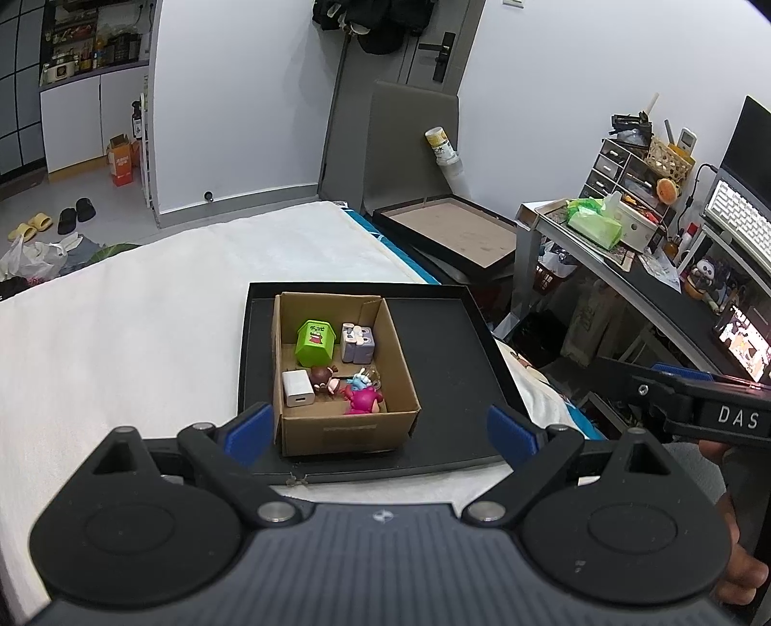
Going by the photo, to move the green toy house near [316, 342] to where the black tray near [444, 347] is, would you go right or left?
Right
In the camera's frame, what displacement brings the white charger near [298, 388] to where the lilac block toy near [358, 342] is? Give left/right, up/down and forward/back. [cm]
7.6 cm right, then 5.8 cm up, then 6.2 cm forward
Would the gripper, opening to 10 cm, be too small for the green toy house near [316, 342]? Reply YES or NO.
NO
